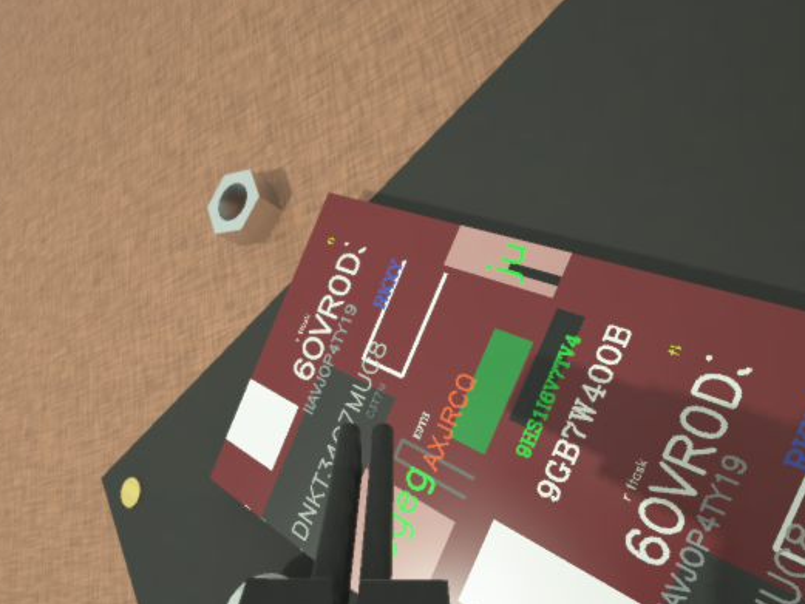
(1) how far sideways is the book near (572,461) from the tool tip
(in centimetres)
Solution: Approximately 7.4 centimetres right.
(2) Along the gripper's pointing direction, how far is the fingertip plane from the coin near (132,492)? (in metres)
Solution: The coin near (132,492) is 0.133 metres ahead.
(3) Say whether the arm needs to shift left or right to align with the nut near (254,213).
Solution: Going by the photo, left.
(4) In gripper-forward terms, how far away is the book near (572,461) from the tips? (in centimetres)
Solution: Roughly 2.6 centimetres.
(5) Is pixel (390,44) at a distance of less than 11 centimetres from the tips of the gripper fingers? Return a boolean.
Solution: False
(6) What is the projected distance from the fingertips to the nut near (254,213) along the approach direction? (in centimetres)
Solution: It's 18.5 centimetres.
